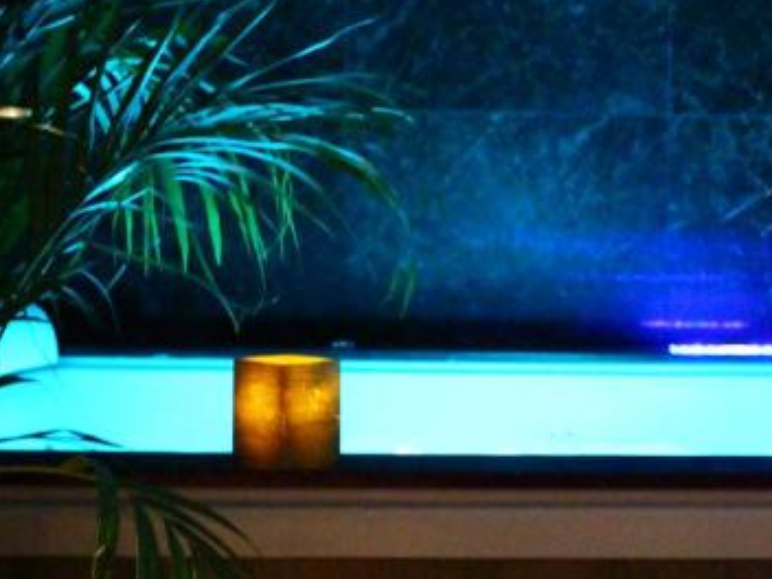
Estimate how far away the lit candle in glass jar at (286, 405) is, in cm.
234.0
